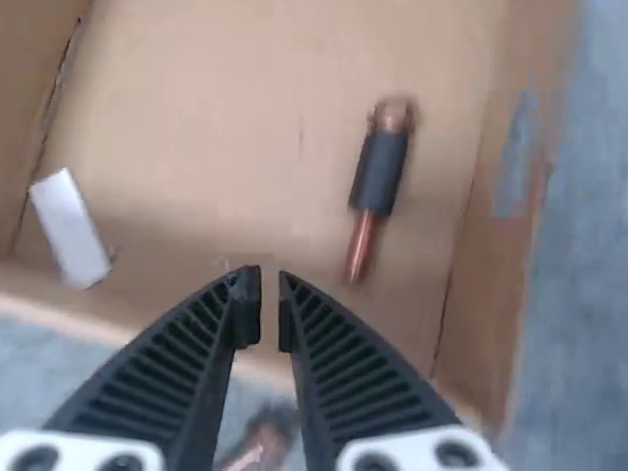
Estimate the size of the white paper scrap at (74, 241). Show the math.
Physical span ≈ 5.1 cm
Edge pixels: (46, 177), (93, 284)
Apparent span = √((93 − 46)² + (284 − 177)²) = 117 px
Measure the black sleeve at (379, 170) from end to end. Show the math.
Physical span ≈ 3.3 cm
Edge pixels: (369, 210), (389, 131)
Apparent span = √((389 − 369)² + (210 − 131)²) = 81 px
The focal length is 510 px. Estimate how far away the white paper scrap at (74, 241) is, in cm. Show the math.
Distance from the camera = focal length × physical span ÷ apparent span = 510 × 5.1 ÷ 117 = 22.2 cm
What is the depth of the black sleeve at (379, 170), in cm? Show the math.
Distance from the camera = focal length × physical span ÷ apparent span = 510 × 3.3 ÷ 81 = 20.8 cm
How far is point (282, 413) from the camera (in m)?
0.203
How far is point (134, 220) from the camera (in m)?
0.218
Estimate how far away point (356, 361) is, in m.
0.099
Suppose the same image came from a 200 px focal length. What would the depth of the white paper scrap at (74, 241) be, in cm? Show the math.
Distance from the camera = focal length × physical span ÷ apparent span = 200 × 5.1 ÷ 117 = 8.7 cm
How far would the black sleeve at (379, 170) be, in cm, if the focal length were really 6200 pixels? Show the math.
Distance from the camera = focal length × physical span ÷ apparent span = 6200 × 3.3 ÷ 81 = 252.6 cm
